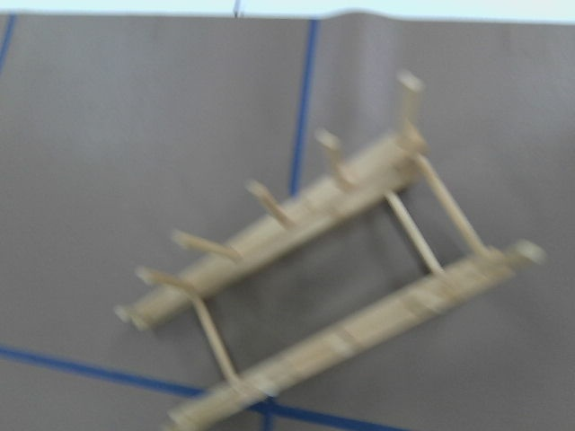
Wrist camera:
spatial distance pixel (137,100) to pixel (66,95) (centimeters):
9
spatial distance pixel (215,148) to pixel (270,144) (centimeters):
6
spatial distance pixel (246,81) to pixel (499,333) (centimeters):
34
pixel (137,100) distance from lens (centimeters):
46
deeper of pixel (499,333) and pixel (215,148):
pixel (215,148)
